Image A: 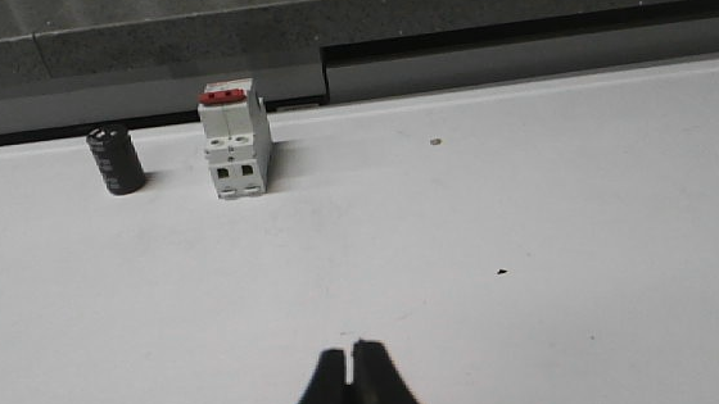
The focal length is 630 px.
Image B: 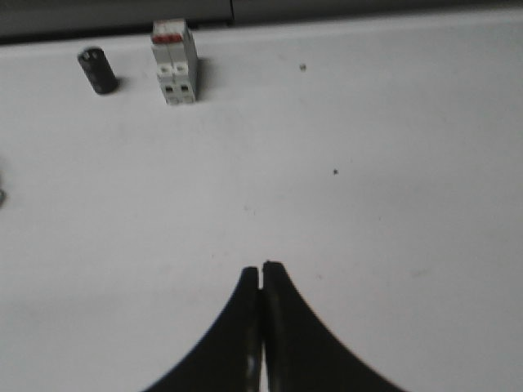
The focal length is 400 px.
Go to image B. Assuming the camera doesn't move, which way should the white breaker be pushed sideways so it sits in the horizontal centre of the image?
Right
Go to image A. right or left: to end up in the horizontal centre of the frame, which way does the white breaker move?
Right
